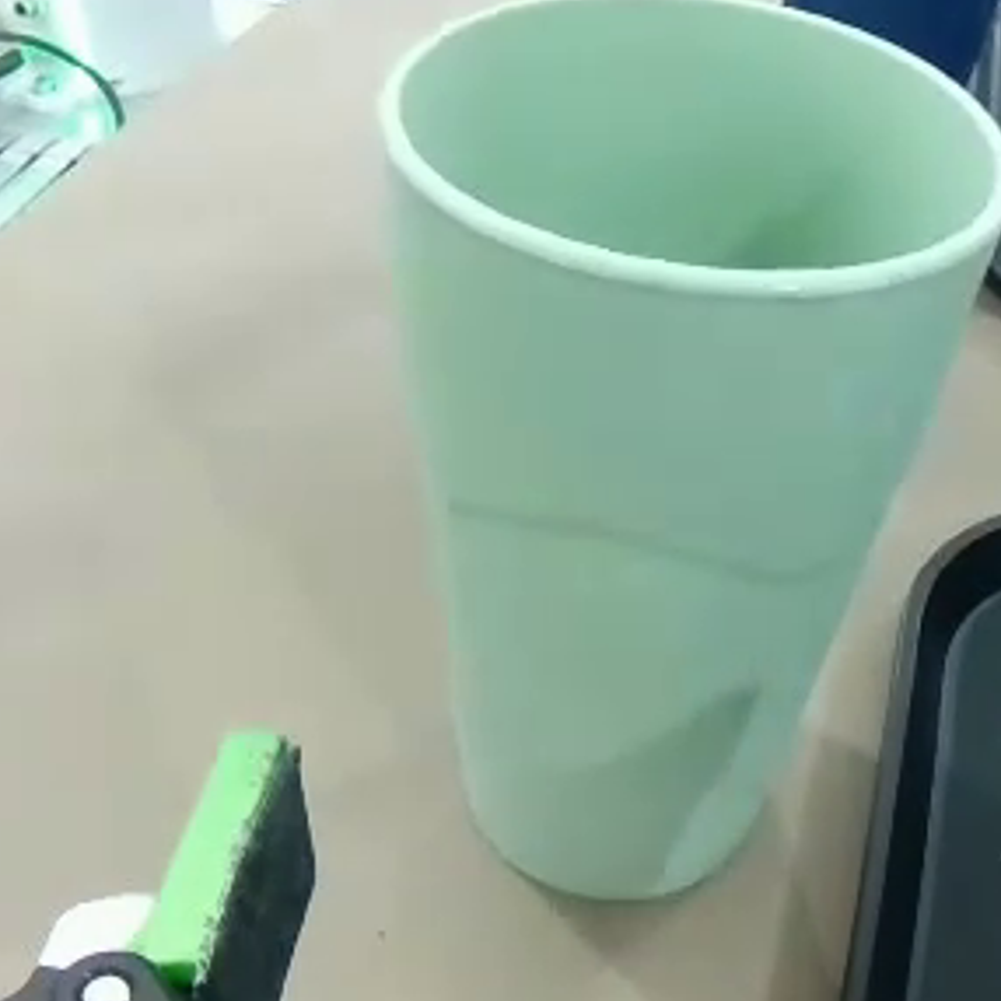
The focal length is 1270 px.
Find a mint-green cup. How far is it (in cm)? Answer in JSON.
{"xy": [701, 225], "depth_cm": 22.5}
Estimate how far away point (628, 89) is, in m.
0.21
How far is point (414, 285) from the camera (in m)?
0.16
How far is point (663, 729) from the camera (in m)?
0.20
